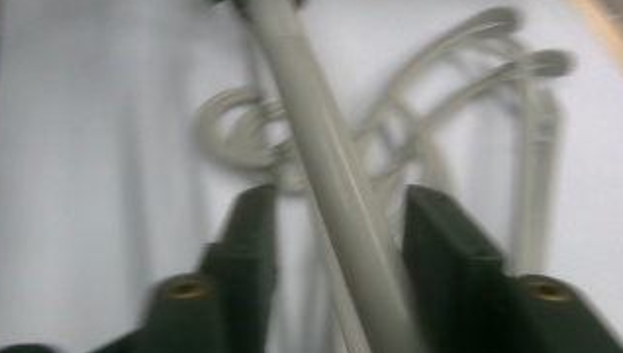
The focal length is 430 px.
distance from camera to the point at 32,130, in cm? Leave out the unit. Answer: 21.1
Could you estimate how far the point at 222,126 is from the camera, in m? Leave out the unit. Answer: 0.245
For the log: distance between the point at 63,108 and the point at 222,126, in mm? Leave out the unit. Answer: 83
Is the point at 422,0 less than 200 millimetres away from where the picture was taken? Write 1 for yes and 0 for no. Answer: 0
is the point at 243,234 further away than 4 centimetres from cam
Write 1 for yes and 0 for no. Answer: 1
